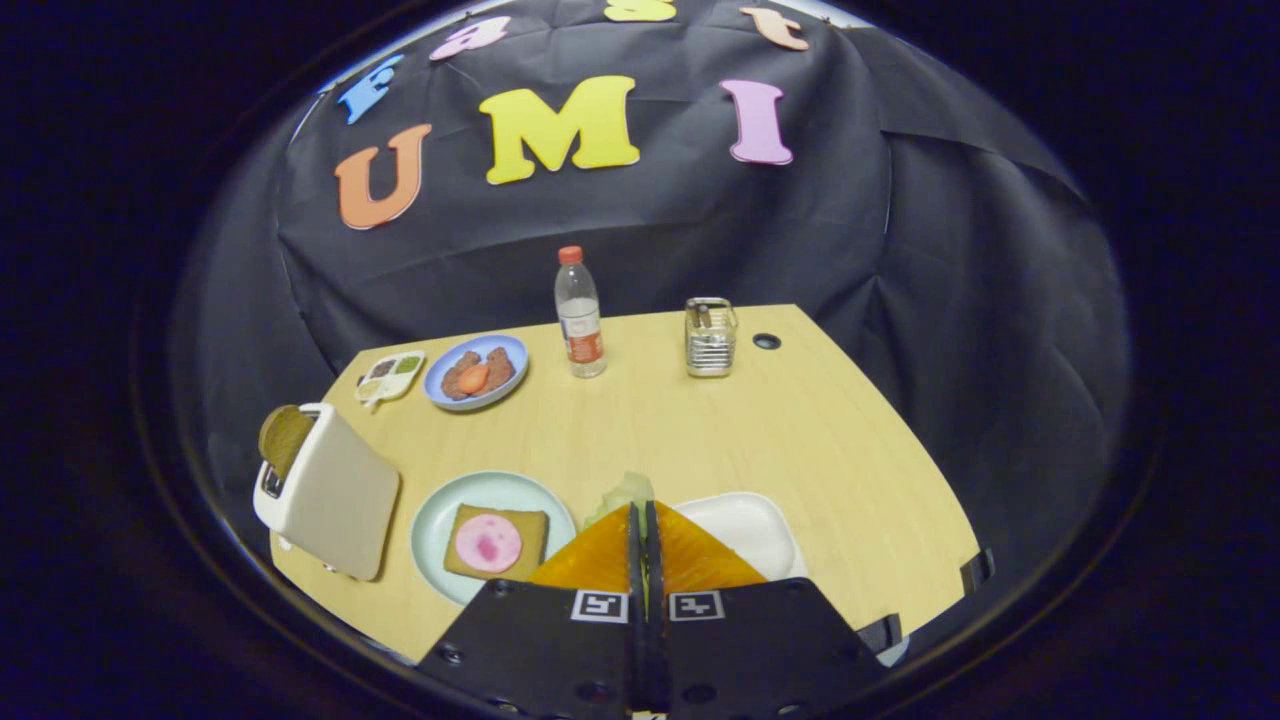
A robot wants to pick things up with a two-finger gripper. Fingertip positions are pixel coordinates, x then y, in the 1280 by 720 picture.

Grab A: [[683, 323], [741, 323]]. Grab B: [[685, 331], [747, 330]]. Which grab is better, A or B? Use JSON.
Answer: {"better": "A", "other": "off_balance"}

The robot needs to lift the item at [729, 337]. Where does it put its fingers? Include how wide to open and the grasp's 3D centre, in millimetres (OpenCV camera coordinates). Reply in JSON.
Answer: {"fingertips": [[683, 325], [739, 324]], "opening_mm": 90, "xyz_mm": [96, -75, 493]}

